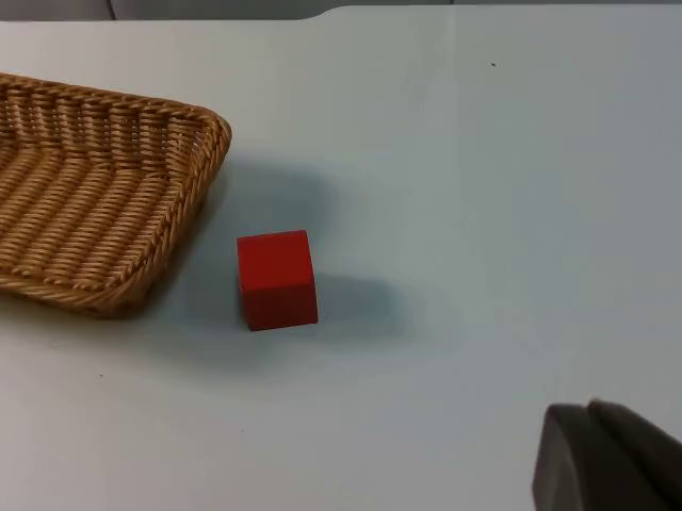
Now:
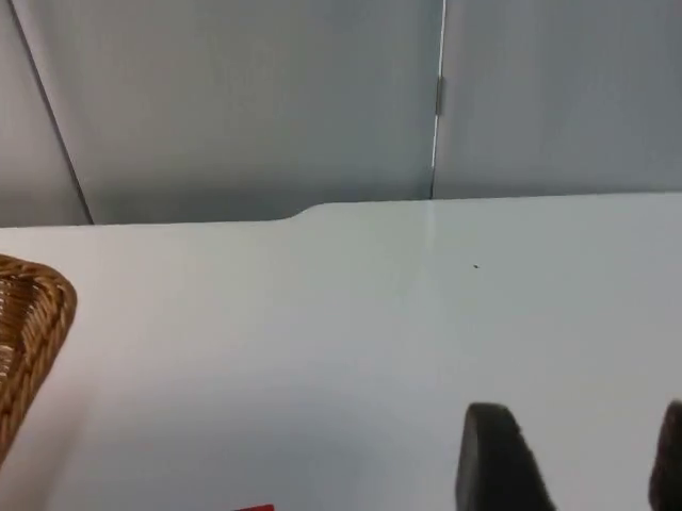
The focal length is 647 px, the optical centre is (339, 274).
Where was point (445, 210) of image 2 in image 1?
[471, 15]
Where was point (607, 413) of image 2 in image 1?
[612, 183]
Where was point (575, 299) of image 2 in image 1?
[592, 93]
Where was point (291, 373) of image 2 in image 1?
[319, 149]
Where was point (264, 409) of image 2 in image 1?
[295, 176]
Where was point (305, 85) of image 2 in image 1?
out of view
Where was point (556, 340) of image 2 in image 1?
[571, 126]
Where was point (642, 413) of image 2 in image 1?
[644, 184]
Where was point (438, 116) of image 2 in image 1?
out of view
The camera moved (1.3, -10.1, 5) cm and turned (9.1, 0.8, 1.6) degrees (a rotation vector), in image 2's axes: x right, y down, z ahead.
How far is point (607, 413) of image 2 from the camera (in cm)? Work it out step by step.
Match in image 1: (612, 183)
Lens distortion: small
Without the rotation = (612, 183) rotated by (-9.1, -0.8, -1.6) degrees = (597, 279)
Disparity in y = 279 - 413 = -134 px
Pixels from centre = 279 - 274 = 5 px
Depth = (focal length * move down - pixels from centre * move ahead) / disparity = (647 * (-10.1) - 5 * 5) / (-134) = (-6534.7 - 25) / (-134) = -6559.7 / (-134) = 49.0 cm
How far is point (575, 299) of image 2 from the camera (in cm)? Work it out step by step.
Match in image 1: (592, 93)
Lens distortion: small
Without the rotation = (592, 93) rotated by (-9.1, -0.8, -1.6) degrees = (570, 194)
Disparity in y = 194 - 299 = -105 px
Pixels from centre = 194 - 274 = -80 px
Depth = (focal length * move down - pixels from centre * move ahead) / disparity = (647 * (-10.1) - (-80) * 5) / (-105) = (-6534.7 - (-400)) / (-105) = -6134.7 / (-105) = 58.4 cm
